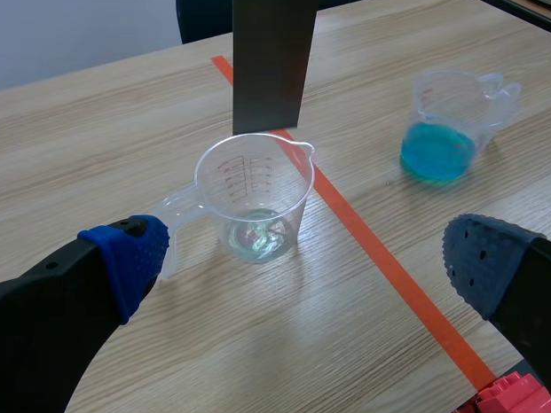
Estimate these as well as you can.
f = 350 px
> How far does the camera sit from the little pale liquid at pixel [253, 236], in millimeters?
Roughly 286 millimeters from the viewpoint.
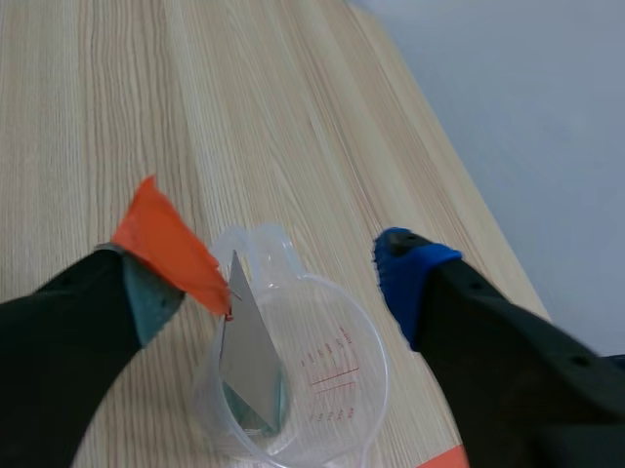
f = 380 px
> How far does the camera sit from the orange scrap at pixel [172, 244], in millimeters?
Roughly 99 millimeters from the viewpoint.
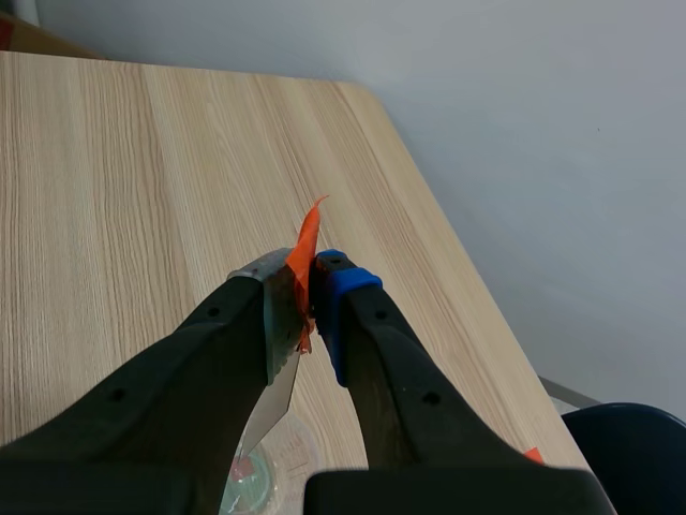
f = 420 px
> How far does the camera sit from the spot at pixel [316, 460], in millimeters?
Roughly 398 millimeters from the viewpoint.
